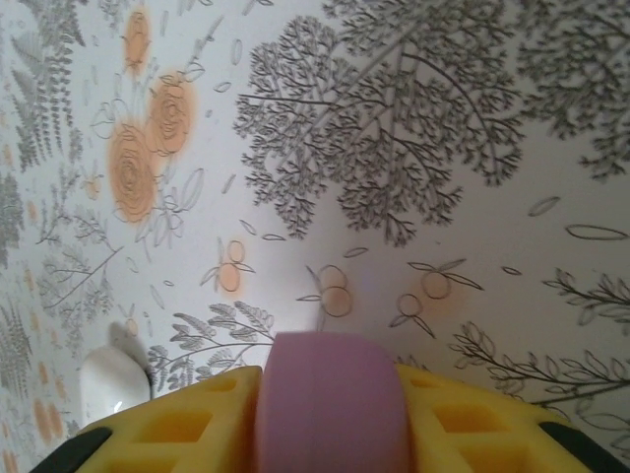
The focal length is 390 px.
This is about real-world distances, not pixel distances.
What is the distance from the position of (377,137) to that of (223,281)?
0.079 metres

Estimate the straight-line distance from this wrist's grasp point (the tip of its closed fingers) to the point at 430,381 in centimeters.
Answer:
2.7

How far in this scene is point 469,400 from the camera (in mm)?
71

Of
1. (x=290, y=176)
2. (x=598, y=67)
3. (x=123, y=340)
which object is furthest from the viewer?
(x=123, y=340)

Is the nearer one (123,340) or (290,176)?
(290,176)

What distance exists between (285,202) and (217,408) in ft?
0.208

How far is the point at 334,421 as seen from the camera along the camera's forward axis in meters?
0.066

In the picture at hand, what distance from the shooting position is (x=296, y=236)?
4.57 inches

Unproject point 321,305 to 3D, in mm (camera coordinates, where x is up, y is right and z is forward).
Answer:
(-21, 1, 113)

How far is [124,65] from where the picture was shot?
167 mm

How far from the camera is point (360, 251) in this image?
0.102 meters

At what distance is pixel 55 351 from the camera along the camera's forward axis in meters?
0.283

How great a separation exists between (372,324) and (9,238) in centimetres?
35.4

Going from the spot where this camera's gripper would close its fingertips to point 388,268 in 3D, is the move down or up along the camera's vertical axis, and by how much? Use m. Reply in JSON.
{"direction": "up", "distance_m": 0.027}

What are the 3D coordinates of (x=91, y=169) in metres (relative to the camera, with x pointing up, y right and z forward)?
(0.035, -0.120, 0.202)

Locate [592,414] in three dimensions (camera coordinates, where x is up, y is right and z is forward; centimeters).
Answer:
(-3.5, 5.3, 7.4)

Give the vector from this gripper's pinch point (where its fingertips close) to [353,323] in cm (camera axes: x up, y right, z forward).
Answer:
(1.1, 0.9, 1.4)

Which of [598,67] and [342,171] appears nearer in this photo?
[598,67]

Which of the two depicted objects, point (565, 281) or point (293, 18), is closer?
point (565, 281)

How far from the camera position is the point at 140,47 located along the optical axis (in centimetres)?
15.7

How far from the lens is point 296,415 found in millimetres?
67

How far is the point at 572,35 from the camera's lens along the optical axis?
6.8 cm

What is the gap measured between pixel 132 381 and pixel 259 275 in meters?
0.102

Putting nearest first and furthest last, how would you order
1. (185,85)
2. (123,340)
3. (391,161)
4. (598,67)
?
(598,67) < (391,161) < (185,85) < (123,340)

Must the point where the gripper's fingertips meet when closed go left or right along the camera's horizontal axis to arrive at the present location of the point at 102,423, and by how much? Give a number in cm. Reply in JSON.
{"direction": "left", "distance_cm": 3.8}

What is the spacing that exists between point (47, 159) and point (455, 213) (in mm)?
258

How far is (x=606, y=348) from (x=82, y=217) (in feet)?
0.792
